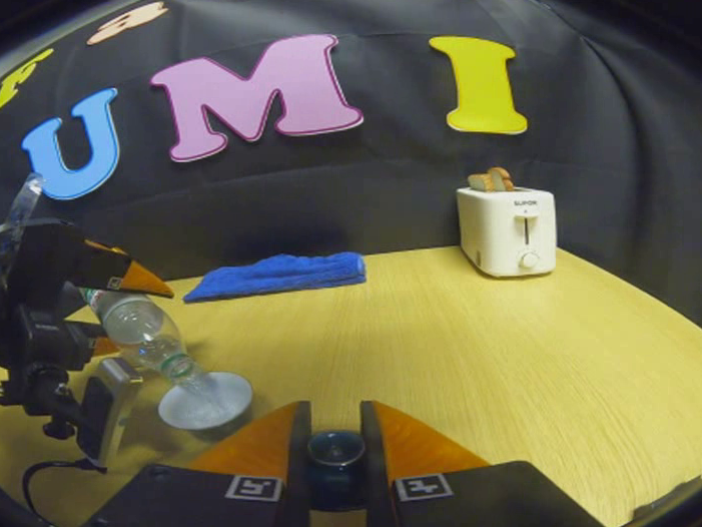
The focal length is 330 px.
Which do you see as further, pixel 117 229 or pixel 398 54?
pixel 117 229

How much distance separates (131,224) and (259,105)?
0.404m

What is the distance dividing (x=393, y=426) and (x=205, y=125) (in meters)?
0.630

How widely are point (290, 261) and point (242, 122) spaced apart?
0.323m

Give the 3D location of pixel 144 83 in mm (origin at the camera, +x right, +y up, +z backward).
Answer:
(-412, 439, -461)

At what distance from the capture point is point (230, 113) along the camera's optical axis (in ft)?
1.695

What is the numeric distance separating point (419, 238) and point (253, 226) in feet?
1.127

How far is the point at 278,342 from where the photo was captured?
38.7cm

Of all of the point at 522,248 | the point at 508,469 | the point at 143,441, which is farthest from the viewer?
the point at 522,248

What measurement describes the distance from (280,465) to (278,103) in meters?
0.611

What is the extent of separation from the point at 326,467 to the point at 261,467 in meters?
0.024

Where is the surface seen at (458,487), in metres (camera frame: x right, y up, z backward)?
(0.029, -0.063, -0.059)

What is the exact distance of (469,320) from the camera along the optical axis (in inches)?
14.66

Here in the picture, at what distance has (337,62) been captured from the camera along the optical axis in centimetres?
48.9

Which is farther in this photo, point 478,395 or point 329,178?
point 329,178

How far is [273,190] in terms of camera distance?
59.5cm

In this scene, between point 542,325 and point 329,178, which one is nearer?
point 542,325

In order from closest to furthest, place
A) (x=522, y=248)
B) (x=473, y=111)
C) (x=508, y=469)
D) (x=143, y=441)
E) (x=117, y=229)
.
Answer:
(x=508, y=469)
(x=143, y=441)
(x=522, y=248)
(x=473, y=111)
(x=117, y=229)

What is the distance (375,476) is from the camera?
0.073 m

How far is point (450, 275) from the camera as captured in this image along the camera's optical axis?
52.5 centimetres

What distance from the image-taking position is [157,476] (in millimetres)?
55

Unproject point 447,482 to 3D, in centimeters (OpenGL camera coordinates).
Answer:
(2.6, -6.3, -6.2)

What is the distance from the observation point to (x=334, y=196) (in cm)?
61.0
